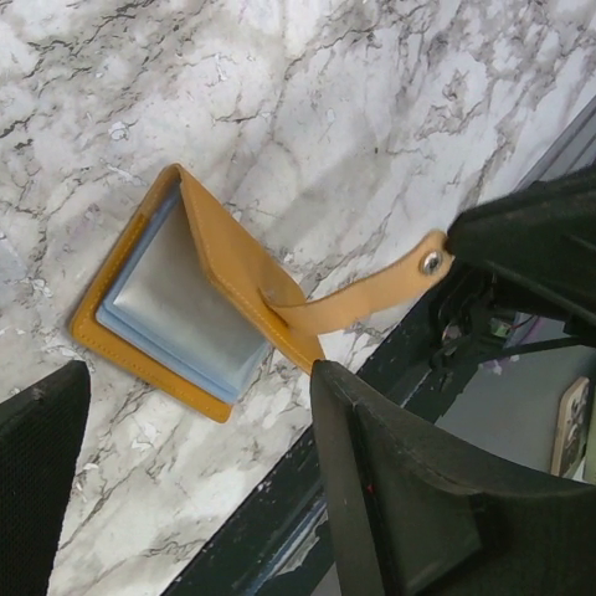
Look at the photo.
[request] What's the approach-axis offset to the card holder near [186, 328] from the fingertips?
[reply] 6.3 centimeters.
